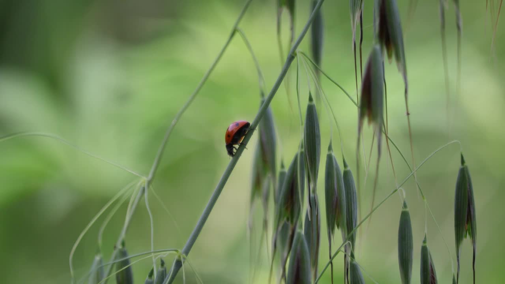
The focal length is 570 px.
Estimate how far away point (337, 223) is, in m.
0.108
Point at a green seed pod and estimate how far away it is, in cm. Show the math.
Position in the image: (464, 213)
Endpoints: (462, 154), (474, 282)
Size in pixels = sqrt((474 - 462)^2 + (282 - 154)^2) = 129 px
True size ≈ 2.5 cm
Depth = focal length * true size / size in pixels = 570 * 2.5 / 129 = 11.0 cm
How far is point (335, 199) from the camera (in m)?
0.109
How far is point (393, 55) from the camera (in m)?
0.097
